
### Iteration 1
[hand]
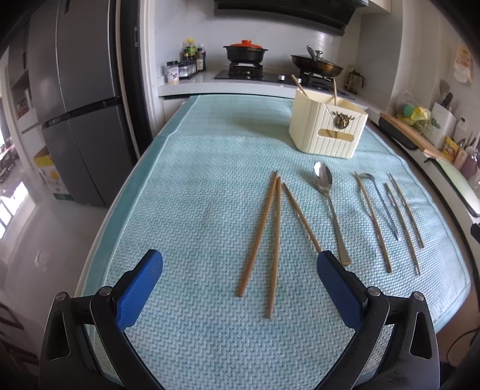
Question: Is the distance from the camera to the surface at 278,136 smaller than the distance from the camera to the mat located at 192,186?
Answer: no


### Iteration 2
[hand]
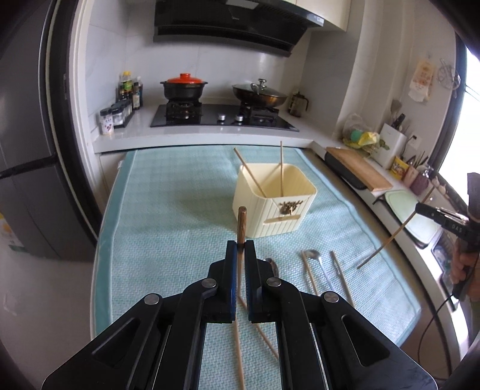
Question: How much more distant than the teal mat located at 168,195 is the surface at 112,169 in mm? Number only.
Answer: 179

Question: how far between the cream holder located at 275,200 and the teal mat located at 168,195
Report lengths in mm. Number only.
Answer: 301

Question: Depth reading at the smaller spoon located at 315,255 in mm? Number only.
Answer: 399

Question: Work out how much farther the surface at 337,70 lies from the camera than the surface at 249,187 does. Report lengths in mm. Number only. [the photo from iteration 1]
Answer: 450

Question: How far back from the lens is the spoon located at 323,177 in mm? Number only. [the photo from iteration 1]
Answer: 314


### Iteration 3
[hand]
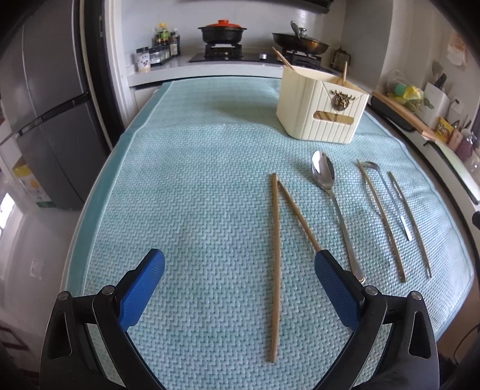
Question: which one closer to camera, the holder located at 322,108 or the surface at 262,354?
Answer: surface at 262,354

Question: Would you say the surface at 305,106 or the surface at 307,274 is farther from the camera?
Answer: surface at 305,106

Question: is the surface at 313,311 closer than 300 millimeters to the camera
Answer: yes

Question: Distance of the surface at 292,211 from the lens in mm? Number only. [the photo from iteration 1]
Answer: 274

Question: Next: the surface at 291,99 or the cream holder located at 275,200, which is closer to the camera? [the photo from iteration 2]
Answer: cream holder located at 275,200

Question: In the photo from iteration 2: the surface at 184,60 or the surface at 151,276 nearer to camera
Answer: surface at 151,276

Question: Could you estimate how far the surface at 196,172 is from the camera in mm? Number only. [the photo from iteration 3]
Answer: 262

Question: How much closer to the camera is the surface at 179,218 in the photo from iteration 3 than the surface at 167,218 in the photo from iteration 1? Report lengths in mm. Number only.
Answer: 44

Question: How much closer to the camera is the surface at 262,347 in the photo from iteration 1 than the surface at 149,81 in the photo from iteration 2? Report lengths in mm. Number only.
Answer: 770

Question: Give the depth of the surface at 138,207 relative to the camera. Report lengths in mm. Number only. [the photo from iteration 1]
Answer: 266

